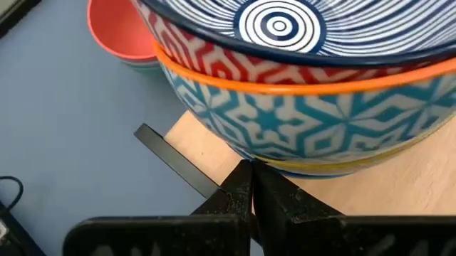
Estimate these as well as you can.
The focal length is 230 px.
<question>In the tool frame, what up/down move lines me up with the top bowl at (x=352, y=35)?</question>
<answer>6.2 centimeters up</answer>
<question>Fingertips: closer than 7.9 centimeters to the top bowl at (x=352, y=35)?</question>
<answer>no</answer>
